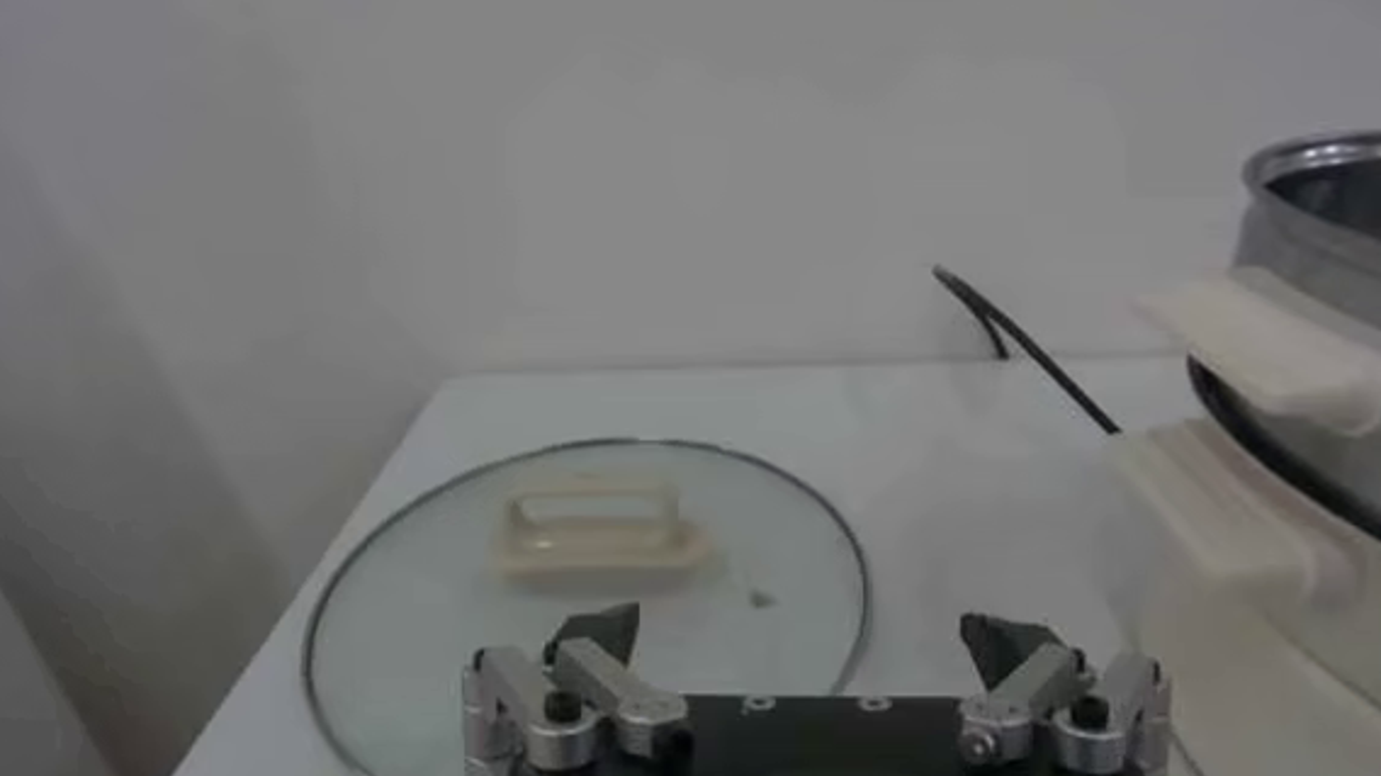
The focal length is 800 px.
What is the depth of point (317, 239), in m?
0.589
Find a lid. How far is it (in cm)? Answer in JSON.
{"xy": [446, 587], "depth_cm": 41.8}
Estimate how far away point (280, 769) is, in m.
0.332
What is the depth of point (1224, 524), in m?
0.256
